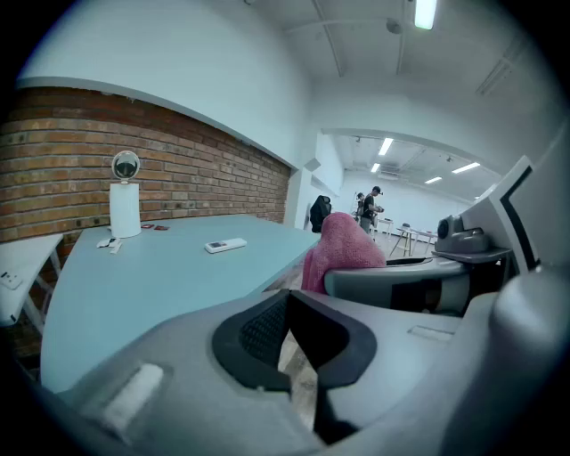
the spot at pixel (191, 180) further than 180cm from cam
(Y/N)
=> N
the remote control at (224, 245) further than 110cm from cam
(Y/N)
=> N
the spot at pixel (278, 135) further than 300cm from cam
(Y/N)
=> N
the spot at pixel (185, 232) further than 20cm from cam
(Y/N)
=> Y
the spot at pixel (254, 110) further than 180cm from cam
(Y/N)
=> N
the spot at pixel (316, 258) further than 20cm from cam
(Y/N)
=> N
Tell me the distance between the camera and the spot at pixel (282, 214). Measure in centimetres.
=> around 199.9cm
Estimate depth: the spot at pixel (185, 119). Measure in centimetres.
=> around 59.2cm
